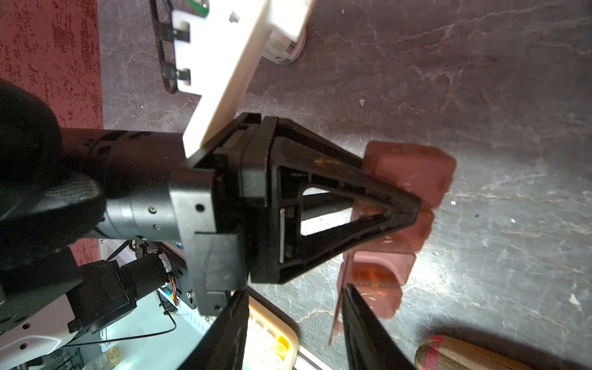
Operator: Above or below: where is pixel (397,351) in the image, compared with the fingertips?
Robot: Below
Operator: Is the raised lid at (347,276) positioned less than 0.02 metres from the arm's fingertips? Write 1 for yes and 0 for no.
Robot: 0
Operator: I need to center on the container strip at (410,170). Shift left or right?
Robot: Right
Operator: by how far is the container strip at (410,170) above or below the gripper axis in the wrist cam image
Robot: 0.046 metres up
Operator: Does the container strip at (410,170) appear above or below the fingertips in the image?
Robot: Above
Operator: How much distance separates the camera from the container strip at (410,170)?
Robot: 0.102 metres
